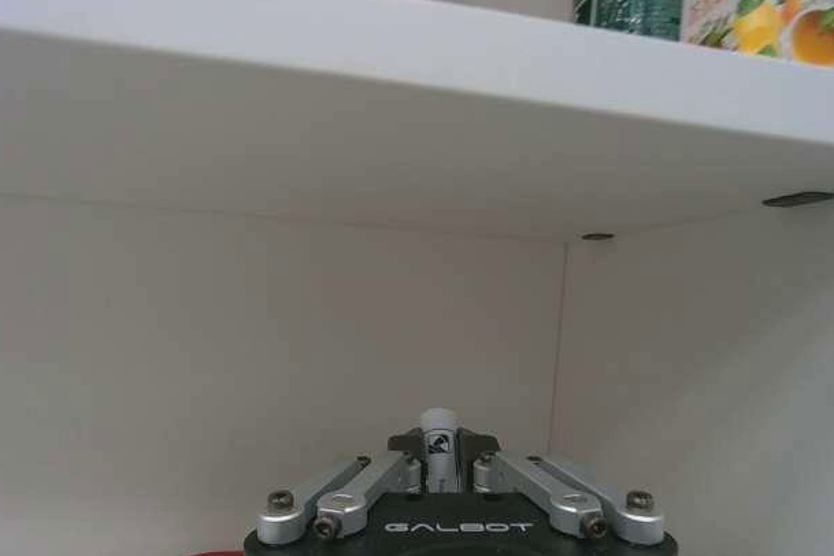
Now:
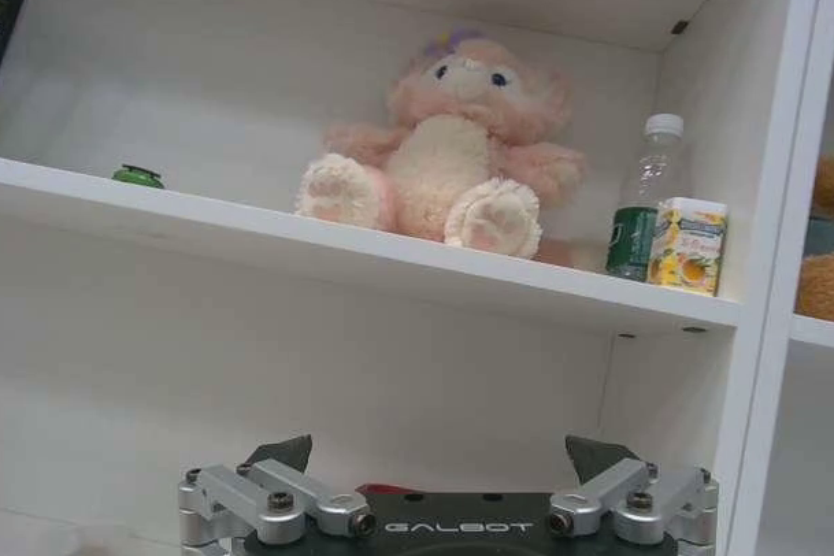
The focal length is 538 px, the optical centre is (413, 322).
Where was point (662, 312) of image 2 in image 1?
[790, 146]
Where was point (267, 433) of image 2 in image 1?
out of view
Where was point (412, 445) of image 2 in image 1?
[249, 474]
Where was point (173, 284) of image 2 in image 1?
out of view
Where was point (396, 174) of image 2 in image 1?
out of view
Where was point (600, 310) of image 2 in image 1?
[595, 170]
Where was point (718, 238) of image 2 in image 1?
out of view
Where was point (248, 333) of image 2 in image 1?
out of view
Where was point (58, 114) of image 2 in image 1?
out of view
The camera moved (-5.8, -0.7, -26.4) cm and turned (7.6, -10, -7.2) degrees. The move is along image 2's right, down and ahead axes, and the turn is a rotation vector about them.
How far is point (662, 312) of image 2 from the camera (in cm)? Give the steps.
Match in image 1: (790, 146)
Lens distortion: small
Corrected for the turn = (790, 146) rotated by (-7.6, 10, 7.2) degrees = (954, 261)
Parallax in x = 954 - 662 = 292 px
Pixels from centre = 954 - 413 = 541 px
Depth = (focal length × move right - pixels from centre × move ahead) / parallax = (538 × (-5.8) - 541 × (-26.4)) / 292 = (-3120.4 - (-14282.4)) / 292 = 11162 / 292 = 38.2 cm
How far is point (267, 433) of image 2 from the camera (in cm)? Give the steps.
Match in image 1: out of view, so can't triangulate
Depth ≈ 60.5 cm
